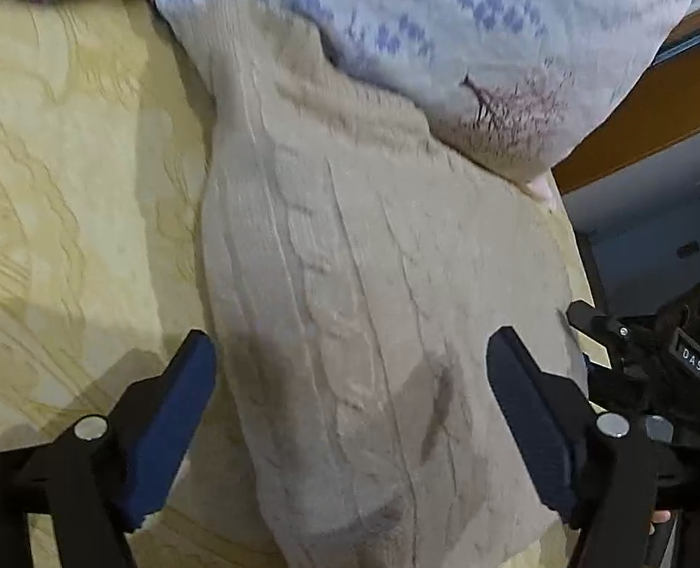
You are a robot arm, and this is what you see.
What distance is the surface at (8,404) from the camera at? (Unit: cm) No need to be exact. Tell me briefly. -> The distance between the lens and the surface at (8,404) is 9 cm.
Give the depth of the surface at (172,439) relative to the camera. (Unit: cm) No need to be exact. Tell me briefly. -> In camera coordinates, the surface at (172,439) has a depth of 9 cm.
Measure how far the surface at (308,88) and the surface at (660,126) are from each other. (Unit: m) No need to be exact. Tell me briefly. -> The distance separating the surface at (308,88) and the surface at (660,126) is roughly 1.61 m.
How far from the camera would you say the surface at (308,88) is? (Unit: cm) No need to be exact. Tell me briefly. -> Seen from the camera, the surface at (308,88) lies at a depth of 17 cm.
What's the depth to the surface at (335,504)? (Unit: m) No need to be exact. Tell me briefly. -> From the viewpoint of this photo, the surface at (335,504) is 0.12 m away.
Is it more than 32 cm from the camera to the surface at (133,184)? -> No.
